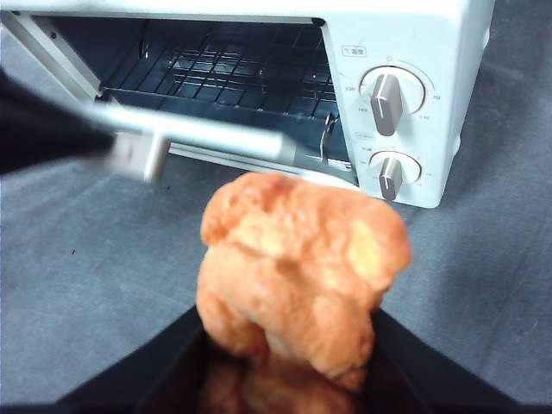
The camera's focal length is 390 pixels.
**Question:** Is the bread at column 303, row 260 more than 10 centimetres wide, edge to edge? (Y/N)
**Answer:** N

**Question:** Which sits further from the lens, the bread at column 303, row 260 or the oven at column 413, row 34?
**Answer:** oven

